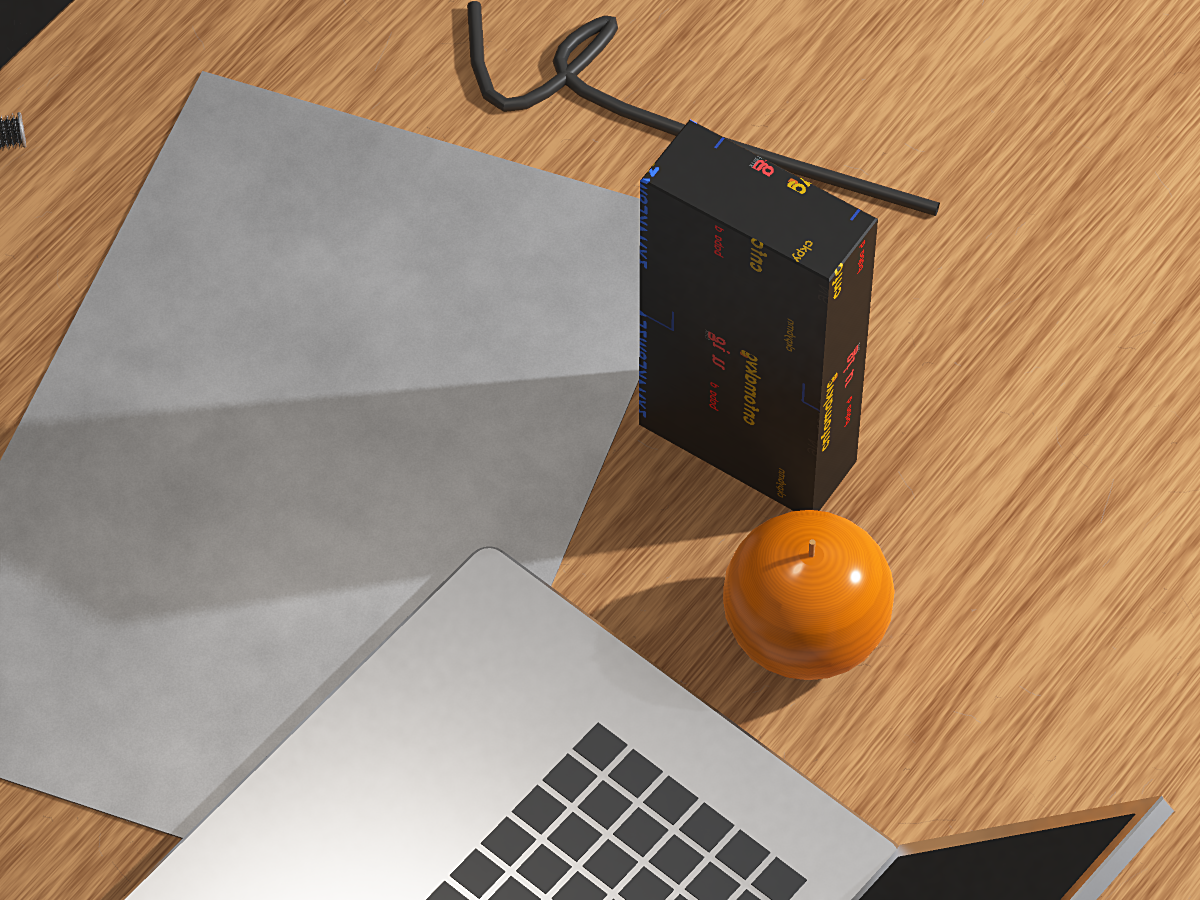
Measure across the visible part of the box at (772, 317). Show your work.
Physical span: about 9.8 cm
Endpoints: (639, 306), (868, 326)
Apparent span = sqrt((868 - 639)^2 + (326 - 306)^2) = 230 px
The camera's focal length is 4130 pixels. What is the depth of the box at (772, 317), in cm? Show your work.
Distance = focal length * physical span / apparent span = 4130 * 9.8 / 230 = 176.0 cm
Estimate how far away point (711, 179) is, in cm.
164.3
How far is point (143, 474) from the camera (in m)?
1.784
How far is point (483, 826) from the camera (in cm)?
167.9
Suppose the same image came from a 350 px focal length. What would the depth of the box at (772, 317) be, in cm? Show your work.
Distance = focal length * physical span / apparent span = 350 * 9.8 / 230 = 14.9 cm
